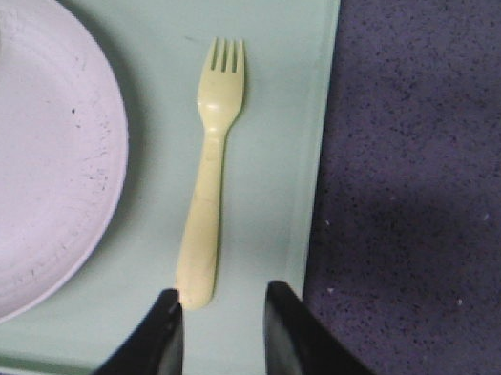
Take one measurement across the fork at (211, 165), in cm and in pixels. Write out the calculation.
Physical span ≈ 15.7 cm
Edge pixels: (194, 308), (227, 40)
Span in pixels = √((227 − 194)² + (308 − 40)²) = 270 px
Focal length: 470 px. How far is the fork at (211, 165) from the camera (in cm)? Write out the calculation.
Distance from the camera = focal length × physical span / span in pixels = 470 × 15.7 / 270 = 27.3 cm
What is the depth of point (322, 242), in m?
0.271
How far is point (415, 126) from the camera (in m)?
0.277
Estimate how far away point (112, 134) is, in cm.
26.1
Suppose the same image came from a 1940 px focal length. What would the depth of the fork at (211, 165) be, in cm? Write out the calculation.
Distance from the camera = focal length × physical span / span in pixels = 1940 × 15.7 / 270 = 112.8 cm
